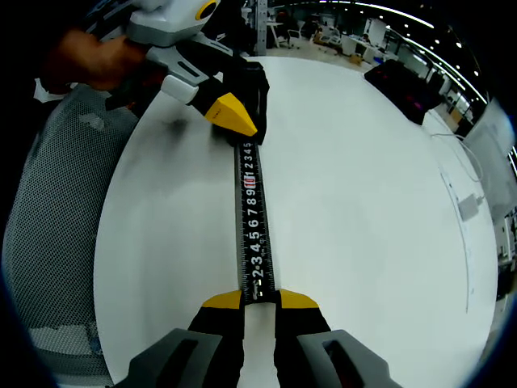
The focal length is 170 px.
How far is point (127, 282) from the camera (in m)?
0.121
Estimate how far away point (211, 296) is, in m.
0.124
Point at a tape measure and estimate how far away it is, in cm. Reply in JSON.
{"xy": [257, 276], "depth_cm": 11.3}
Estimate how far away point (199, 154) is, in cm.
18.3
